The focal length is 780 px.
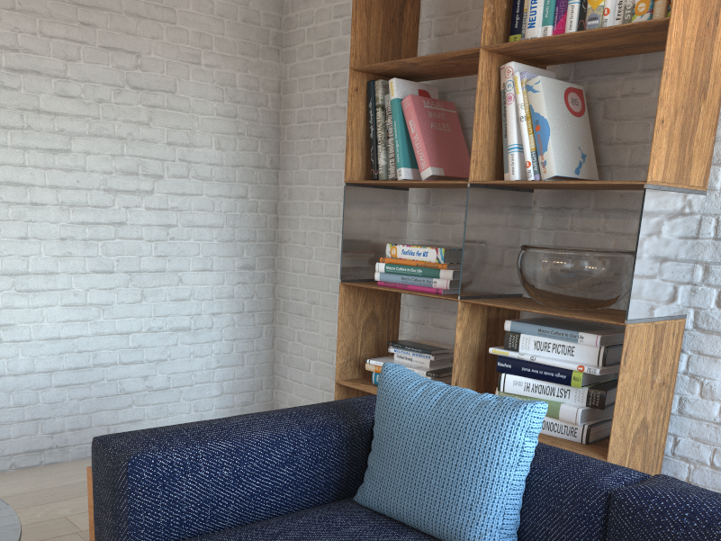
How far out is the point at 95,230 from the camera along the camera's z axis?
3659 mm

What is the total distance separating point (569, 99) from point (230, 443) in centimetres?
164

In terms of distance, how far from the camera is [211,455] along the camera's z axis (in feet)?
6.37

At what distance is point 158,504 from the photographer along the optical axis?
6.02 feet

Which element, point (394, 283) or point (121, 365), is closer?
point (394, 283)

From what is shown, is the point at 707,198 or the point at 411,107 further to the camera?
the point at 411,107

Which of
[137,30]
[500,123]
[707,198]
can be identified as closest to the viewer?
[707,198]

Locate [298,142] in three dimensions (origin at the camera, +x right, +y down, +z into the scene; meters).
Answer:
(-0.32, -0.64, 4.21)

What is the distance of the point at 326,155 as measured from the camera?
159 inches

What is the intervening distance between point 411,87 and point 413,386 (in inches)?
61.4

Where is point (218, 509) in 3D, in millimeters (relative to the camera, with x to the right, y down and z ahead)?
(-366, 608, 1938)

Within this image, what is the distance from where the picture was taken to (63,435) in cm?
359

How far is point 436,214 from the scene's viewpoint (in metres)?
3.50

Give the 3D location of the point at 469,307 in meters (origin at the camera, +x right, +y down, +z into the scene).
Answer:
(0.39, 0.13, 2.88)

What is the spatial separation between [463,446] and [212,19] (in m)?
2.83

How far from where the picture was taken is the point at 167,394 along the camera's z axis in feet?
13.0

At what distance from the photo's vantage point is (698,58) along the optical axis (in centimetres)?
244

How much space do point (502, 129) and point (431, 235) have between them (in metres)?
0.77

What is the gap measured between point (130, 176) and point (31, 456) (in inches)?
54.1

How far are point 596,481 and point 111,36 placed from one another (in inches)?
115

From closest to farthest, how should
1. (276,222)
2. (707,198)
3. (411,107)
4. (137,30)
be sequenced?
(707,198) → (411,107) → (137,30) → (276,222)

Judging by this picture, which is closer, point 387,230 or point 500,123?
point 500,123

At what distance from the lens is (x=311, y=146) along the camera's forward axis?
4.13 metres
